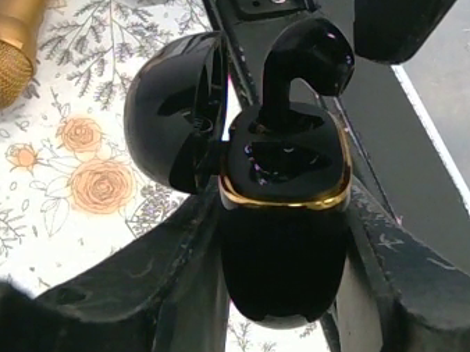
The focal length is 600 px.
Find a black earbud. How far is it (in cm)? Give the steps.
Pixel: (292, 57)
Endpoints: (263, 95), (346, 39)
Size in the image = √((346 - 263)² + (95 - 39)²) = 100 px
Physical size ≈ 2.1 cm
Distance from the camera = focal length · physical size / size in the image = 600 · 2.1 / 100 = 12.6 cm
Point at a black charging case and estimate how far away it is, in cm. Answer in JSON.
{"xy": [284, 253], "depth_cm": 9.5}
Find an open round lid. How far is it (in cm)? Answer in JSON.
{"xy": [174, 113], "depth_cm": 9.2}
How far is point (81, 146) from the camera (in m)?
0.400
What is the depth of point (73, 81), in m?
0.426
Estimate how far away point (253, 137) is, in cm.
11.0
